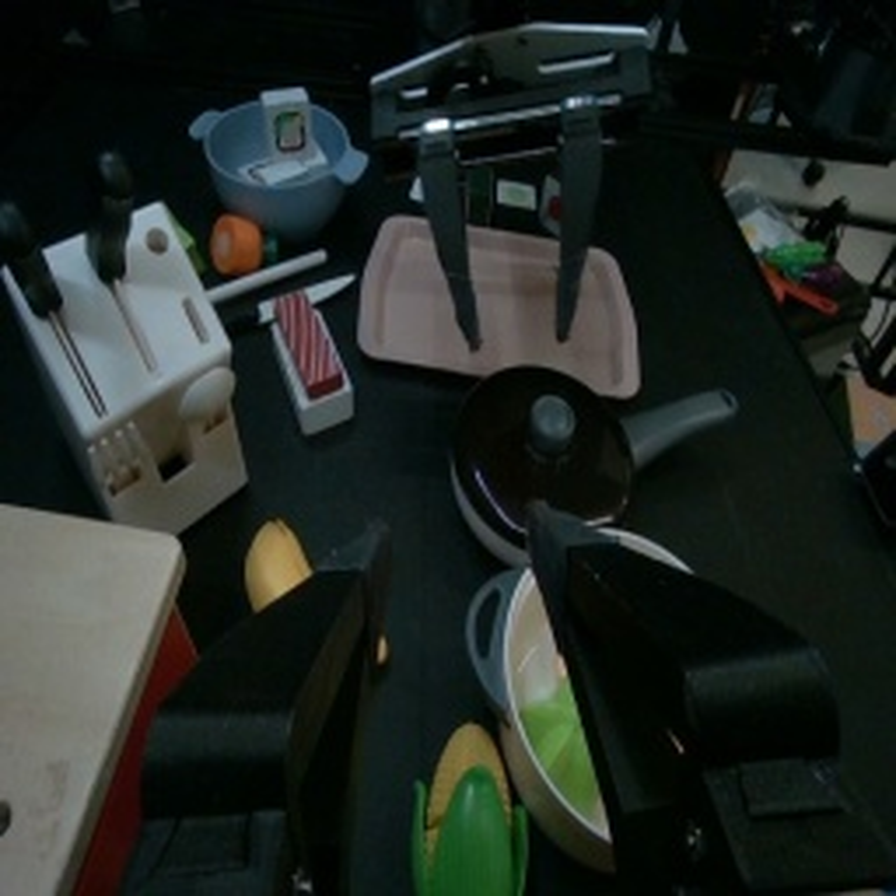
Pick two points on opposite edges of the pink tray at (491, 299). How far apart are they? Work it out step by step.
True size ≈ 21.8 cm
Edges: (361, 283), (634, 326)
Size in pixels = √((634 - 361)² + (326 - 283)²) = 276 px
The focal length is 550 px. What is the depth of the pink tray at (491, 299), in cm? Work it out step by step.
Depth = focal length · true size / size in pixels = 550 · 21.8 / 276 = 43.4 cm
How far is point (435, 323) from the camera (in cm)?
42.6
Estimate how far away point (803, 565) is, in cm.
34.8
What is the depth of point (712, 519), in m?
0.36
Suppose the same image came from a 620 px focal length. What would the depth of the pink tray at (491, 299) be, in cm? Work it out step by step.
Depth = focal length · true size / size in pixels = 620 · 21.8 / 276 = 49.0 cm
